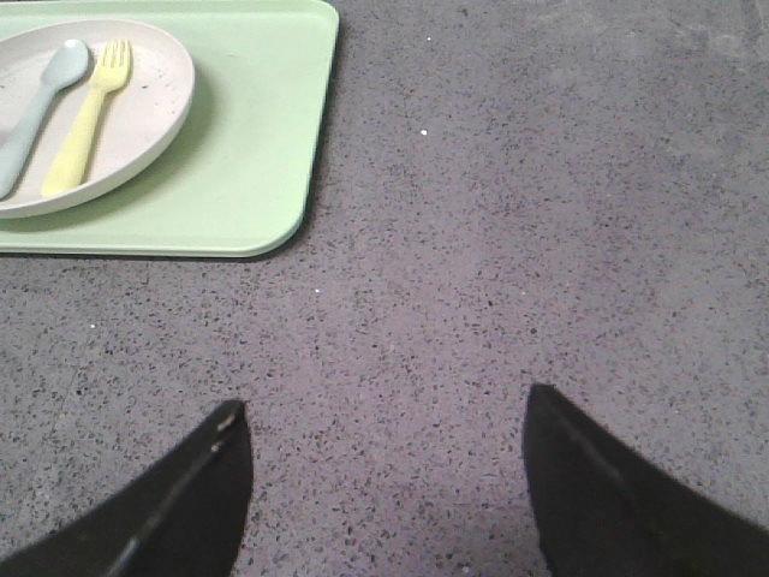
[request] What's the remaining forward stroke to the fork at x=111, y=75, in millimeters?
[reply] 370 millimeters
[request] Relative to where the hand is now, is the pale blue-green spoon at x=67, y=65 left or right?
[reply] Left
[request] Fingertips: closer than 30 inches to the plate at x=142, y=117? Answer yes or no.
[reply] Yes
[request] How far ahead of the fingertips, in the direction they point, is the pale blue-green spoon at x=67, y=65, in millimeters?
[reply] 374 millimeters
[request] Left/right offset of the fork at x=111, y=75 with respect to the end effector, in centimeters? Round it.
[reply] Left: 21 centimeters
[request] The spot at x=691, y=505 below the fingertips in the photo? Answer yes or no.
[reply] Yes
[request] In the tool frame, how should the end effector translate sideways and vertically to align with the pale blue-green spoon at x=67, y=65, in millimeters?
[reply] Left: 240 millimeters, up: 61 millimeters
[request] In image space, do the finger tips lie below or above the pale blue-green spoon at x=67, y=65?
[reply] Below
